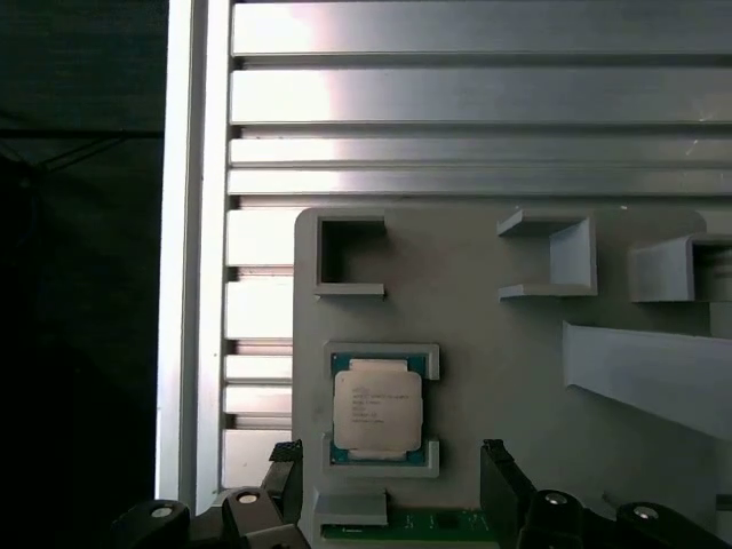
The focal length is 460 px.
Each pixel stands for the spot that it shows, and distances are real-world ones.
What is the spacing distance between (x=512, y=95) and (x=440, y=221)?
0.083m

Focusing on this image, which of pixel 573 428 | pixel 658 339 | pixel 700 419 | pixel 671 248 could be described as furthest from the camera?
pixel 573 428

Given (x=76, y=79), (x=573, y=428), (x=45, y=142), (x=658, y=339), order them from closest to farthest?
(x=658, y=339)
(x=573, y=428)
(x=45, y=142)
(x=76, y=79)

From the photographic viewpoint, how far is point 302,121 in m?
0.253

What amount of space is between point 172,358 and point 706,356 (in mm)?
237

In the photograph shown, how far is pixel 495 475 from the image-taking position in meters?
0.131

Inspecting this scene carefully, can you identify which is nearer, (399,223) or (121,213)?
(399,223)

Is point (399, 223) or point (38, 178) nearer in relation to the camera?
point (399, 223)

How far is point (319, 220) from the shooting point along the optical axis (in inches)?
8.06

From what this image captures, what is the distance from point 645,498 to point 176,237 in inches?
11.17

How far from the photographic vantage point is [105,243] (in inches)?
44.14

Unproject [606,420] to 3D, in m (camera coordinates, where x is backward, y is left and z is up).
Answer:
(-0.233, -0.126, -0.073)

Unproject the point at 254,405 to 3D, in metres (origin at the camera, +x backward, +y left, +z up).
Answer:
(-0.246, 0.059, -0.069)

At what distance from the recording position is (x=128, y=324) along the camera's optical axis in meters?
1.108

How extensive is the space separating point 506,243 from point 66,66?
4.471 feet

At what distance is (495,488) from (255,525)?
7.1cm

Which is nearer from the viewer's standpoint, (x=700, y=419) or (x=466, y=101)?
(x=700, y=419)

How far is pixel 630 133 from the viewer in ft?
0.813

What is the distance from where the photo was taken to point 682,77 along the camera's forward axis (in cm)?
24.8

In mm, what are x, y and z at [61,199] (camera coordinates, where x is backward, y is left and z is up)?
(-1130, 761, 200)

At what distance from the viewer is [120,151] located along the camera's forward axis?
1.138 metres

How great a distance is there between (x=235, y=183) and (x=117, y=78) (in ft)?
3.811

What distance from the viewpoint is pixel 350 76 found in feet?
0.833
